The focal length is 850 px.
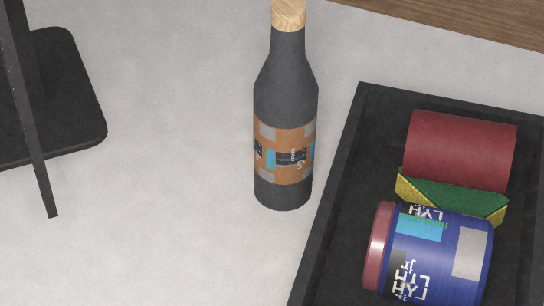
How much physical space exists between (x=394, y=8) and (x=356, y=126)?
141.1 cm

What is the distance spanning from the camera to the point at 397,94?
2.861ft

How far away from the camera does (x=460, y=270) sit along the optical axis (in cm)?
71.4

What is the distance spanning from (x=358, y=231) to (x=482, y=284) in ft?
0.514

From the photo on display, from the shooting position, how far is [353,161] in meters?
0.882

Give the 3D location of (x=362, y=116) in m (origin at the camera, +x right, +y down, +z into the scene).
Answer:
(0.094, -0.037, 0.880)

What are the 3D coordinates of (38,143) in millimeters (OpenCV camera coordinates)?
(-174, -7, 632)

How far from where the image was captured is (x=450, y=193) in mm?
827

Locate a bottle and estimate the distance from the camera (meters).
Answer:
(285, 112), 0.762 meters

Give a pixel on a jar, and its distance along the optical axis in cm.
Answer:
[428,257], 71.9 cm

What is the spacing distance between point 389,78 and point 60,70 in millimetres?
387

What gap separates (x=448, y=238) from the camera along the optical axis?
723 millimetres

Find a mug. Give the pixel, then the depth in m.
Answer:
[459, 151], 0.774 m

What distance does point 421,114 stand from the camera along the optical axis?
79.5 cm

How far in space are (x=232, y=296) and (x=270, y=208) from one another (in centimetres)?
11.2

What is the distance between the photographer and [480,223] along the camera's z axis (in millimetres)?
737

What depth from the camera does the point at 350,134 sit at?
2.724ft
